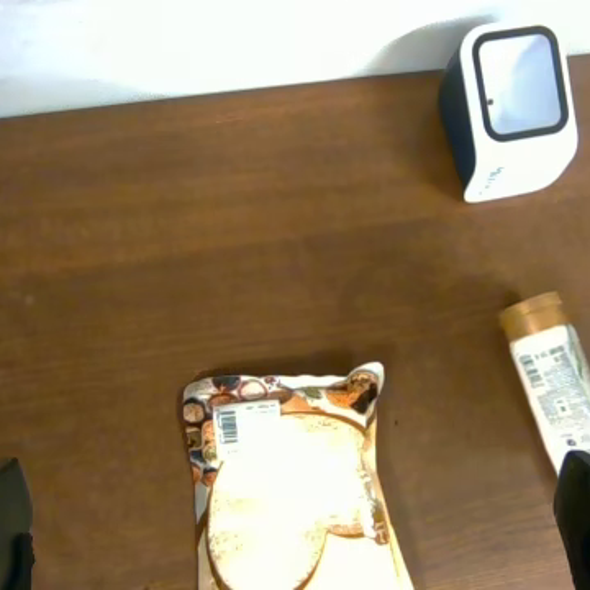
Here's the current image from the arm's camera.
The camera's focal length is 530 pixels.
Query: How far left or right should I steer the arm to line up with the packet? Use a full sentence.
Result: The side offset from the fingertips to the packet works out to 0.5 centimeters left.
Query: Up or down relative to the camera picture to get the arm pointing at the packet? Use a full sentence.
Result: Per the wrist feed, pointing the jaws at the packet needs a move down.
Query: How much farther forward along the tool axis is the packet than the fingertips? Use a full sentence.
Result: The approach-axis offset between the TCP and the packet is 20.2 centimeters.
